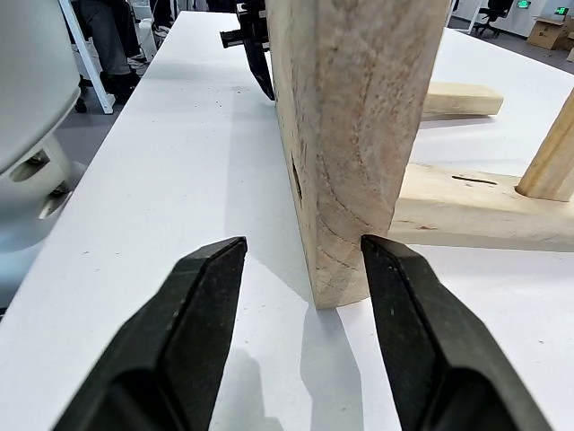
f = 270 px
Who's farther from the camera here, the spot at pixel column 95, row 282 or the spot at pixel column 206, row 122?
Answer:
the spot at pixel column 206, row 122
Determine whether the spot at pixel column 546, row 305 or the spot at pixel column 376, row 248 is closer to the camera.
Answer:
the spot at pixel column 376, row 248
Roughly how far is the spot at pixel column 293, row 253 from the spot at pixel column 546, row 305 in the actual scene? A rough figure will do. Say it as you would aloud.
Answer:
thirteen centimetres
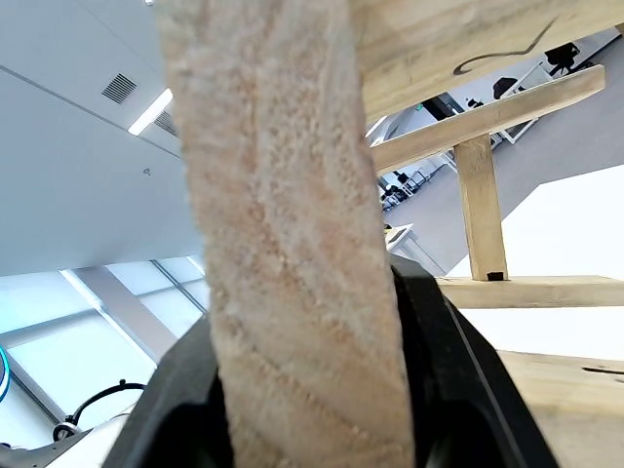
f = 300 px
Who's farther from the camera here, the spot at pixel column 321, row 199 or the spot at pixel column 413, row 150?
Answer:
the spot at pixel column 413, row 150
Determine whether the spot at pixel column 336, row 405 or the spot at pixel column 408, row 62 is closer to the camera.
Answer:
the spot at pixel column 336, row 405
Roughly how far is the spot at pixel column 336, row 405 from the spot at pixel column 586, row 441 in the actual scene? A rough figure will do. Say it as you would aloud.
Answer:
fourteen centimetres
